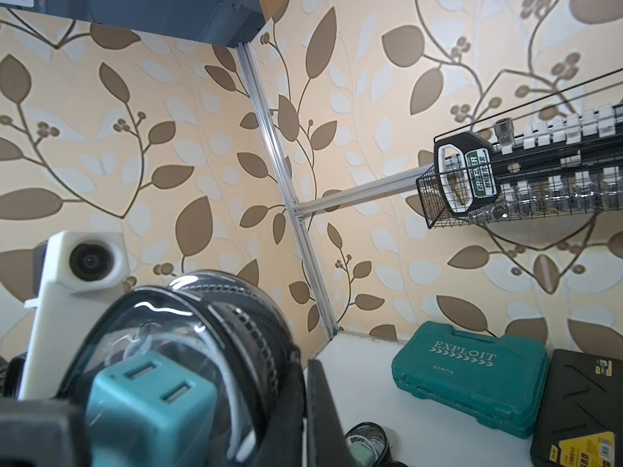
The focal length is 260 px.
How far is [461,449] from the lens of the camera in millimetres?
451

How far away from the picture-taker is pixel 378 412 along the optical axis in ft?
1.864

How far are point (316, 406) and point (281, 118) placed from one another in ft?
2.841

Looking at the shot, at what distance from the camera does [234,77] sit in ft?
2.699

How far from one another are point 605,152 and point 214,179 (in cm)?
73.7

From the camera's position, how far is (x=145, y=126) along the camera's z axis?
1.997ft

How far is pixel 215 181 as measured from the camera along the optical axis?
0.723 metres

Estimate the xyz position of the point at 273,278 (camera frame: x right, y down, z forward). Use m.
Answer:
(-0.121, 0.132, 0.820)

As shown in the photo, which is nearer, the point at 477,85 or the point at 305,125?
the point at 477,85

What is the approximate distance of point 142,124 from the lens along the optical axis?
1.988ft

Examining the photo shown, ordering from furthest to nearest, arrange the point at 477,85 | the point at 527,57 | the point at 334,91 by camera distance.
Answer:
the point at 334,91
the point at 477,85
the point at 527,57

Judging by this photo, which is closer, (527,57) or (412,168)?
(527,57)

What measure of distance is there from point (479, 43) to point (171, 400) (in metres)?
0.651

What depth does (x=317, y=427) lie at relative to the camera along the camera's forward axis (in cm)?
6.7

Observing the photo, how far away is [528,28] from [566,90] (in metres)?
0.119

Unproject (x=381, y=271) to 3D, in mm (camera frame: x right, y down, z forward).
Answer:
(198, 102, 766)

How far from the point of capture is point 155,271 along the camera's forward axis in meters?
0.582

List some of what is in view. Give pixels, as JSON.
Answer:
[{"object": "wire basket", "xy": [430, 198]}]
